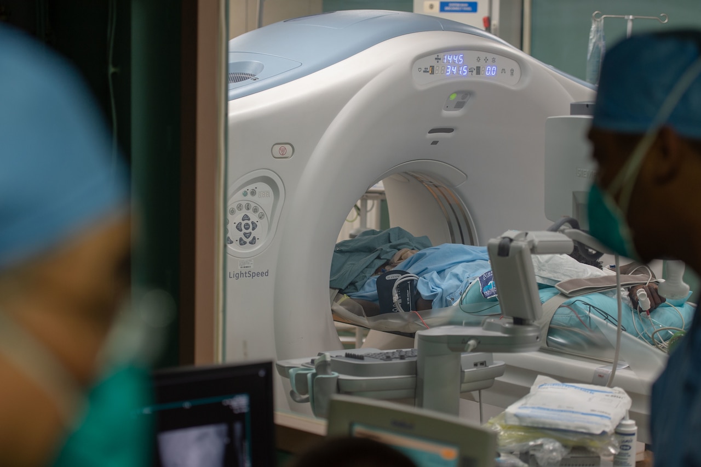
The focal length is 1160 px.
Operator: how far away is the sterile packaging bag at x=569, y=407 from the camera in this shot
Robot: I'd say 376 centimetres.
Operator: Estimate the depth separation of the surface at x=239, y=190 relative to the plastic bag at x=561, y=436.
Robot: My estimate is 126 centimetres.
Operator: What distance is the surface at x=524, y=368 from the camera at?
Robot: It's roughly 512 centimetres from the lens.
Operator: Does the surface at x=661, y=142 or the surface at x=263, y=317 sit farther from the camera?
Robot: The surface at x=263, y=317, by depth.
